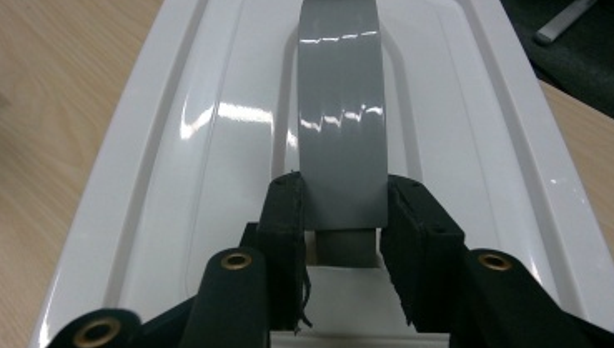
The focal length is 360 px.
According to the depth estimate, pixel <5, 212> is twenty-five centimetres from the camera.
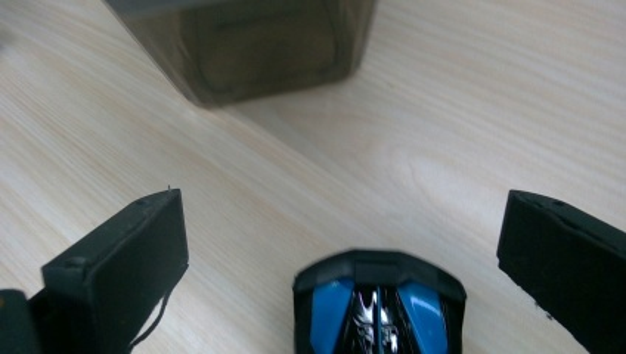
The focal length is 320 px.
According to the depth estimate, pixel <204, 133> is twenty centimetres from the camera.
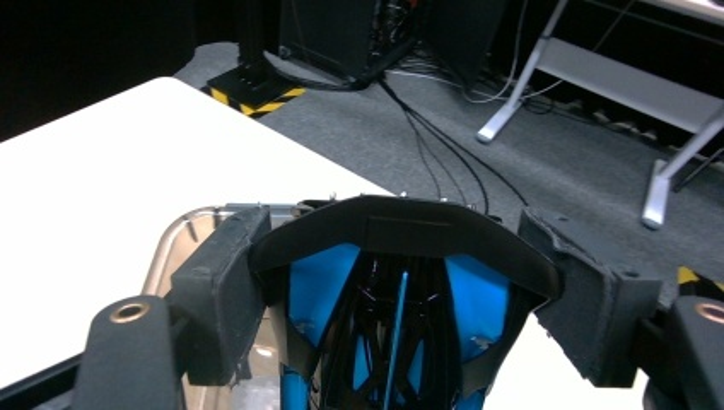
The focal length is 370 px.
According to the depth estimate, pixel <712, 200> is one hundred sixty-five centimetres from the camera.
